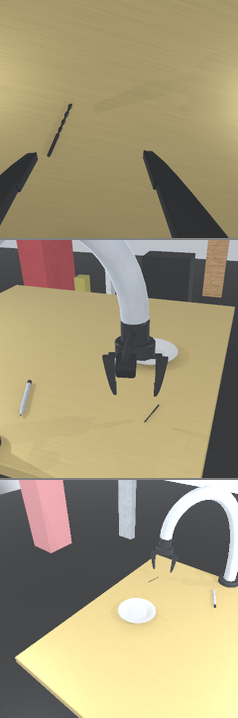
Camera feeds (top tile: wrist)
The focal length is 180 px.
(1) The drill bit located at [59, 131] right of the gripper? True or false?
Solution: False.
(2) Robot self-check: advance 0.03 m in gripper direction; still short of the drill bit located at [59, 131]? True or false?
Solution: True.
